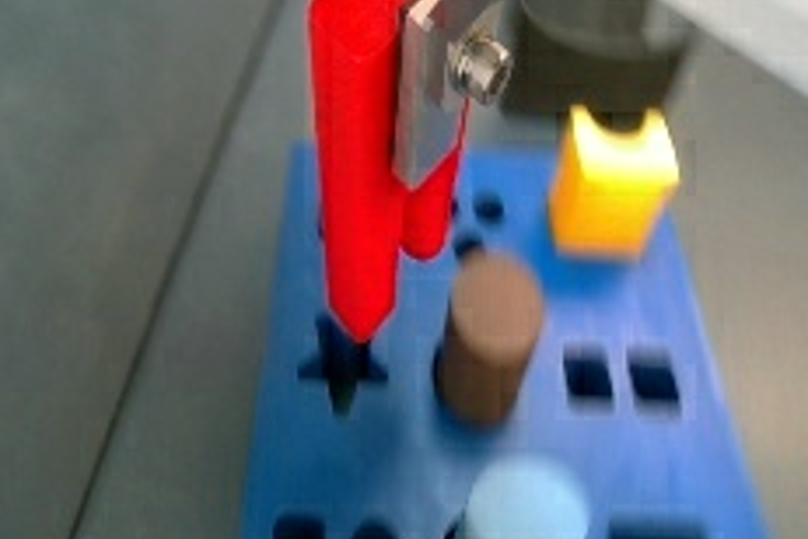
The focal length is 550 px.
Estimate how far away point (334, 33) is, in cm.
11.9
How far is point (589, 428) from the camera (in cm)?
25.9
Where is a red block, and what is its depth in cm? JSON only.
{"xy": [355, 22], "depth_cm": 12.1}
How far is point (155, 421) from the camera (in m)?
0.32
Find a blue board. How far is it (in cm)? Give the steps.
Pixel: (358, 477)
Edges: (260, 409), (722, 409)
Apparent size = 722 - 260 = 462 px
Actual size ≈ 22.3 cm
Distance = focal length · actual size / apparent size = 550 · 22.3 / 462 = 26.5 cm
